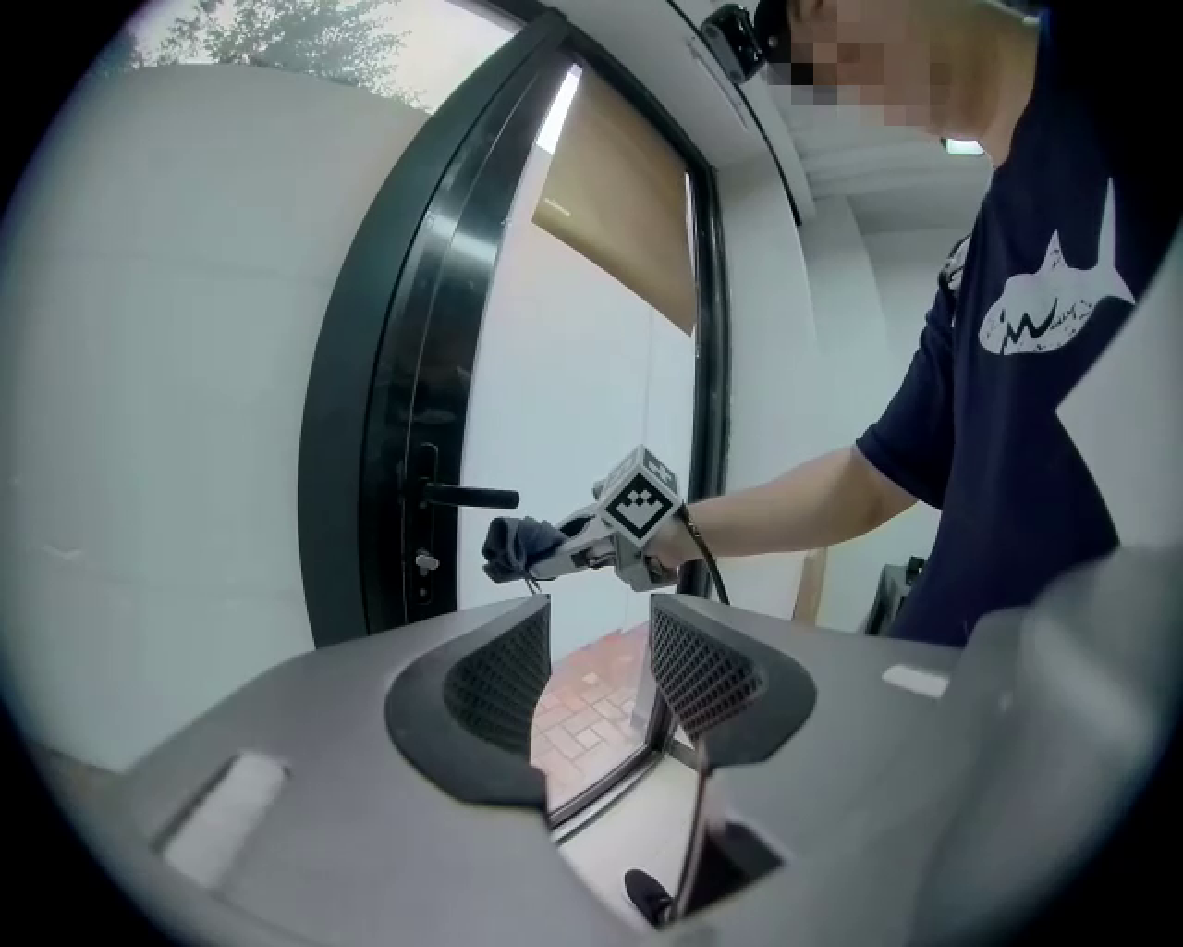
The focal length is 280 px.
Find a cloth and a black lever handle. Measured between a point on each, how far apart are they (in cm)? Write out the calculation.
Cloth: pixel (514, 544), depth ≈ 30.8 cm
Black lever handle: pixel (440, 494), depth ≈ 29.8 cm
Difference across the image ≈ 10.3 cm
Depth difference = 30.8 - 29.8 = 1.0 cm
Straight-line distance = √(difference across the image² + depth difference²) = √(10.3² + 1.0²) = 10.3 cm
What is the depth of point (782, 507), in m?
0.279
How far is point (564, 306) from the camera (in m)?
0.458
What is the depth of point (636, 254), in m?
0.560
